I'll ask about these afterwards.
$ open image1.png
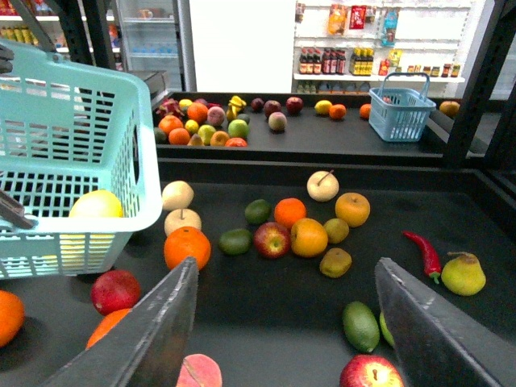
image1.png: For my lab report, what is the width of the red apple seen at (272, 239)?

7.8 cm

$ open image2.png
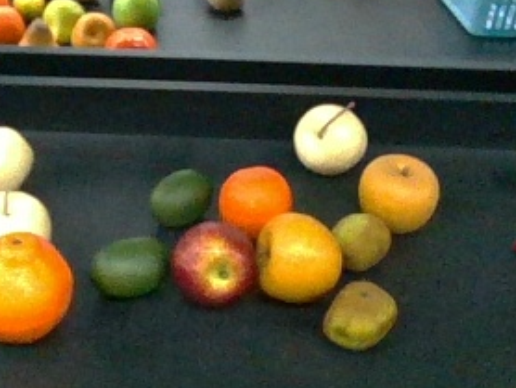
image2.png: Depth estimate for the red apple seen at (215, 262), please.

67.7 cm

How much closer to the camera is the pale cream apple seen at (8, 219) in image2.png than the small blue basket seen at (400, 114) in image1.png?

59.5 cm

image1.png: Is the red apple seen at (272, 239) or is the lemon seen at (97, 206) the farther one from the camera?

the red apple

